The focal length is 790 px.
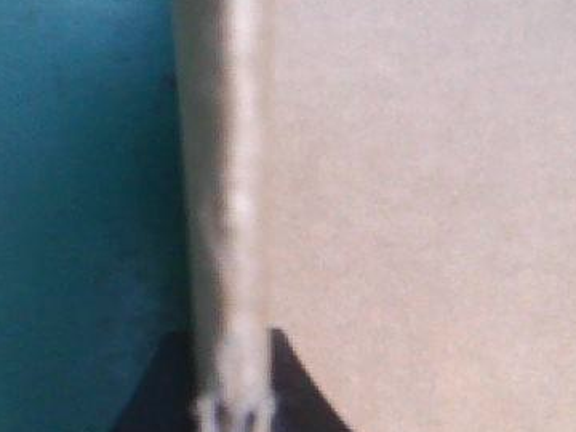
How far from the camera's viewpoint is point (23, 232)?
19.2 cm

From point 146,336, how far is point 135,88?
0.064m

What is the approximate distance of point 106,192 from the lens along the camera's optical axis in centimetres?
19.3

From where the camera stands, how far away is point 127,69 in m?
0.186

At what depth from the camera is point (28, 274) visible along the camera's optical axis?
0.195 metres

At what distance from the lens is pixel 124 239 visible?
0.645 ft

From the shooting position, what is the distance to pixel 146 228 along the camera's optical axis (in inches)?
7.76

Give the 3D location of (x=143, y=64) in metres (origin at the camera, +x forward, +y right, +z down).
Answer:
(0.187, -0.035, -0.036)

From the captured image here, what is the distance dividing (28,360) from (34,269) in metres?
0.025

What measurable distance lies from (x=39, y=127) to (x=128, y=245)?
0.037m

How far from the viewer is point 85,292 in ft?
0.651

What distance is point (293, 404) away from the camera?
0.307ft

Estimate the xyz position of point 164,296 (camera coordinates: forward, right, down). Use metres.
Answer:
(0.203, -0.032, 0.021)

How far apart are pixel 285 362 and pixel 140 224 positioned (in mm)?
101

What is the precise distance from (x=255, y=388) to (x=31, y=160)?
0.113m

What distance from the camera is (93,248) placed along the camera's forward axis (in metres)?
0.196

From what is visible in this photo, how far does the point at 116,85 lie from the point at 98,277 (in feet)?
0.161

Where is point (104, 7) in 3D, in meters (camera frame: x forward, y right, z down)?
(0.182, -0.043, -0.049)
